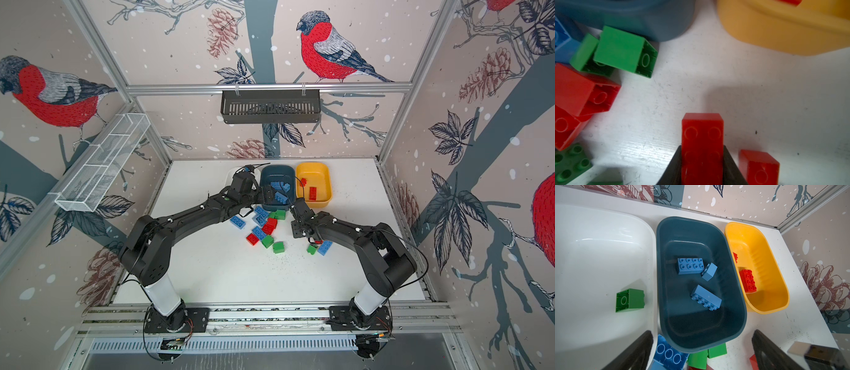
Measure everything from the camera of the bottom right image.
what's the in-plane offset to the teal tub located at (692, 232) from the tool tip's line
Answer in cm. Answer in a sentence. To face the teal tub located at (692, 232) head-on, the hand should translate 2.2 cm to the left and 5.8 cm up.
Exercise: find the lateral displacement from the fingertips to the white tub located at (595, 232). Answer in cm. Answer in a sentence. The arm's lateral step to align the jaws with the white tub located at (595, 232) is 20.1 cm to the left.
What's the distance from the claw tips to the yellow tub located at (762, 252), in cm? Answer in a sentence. Right now, the yellow tub located at (762, 252) is 34.5 cm from the gripper tips.
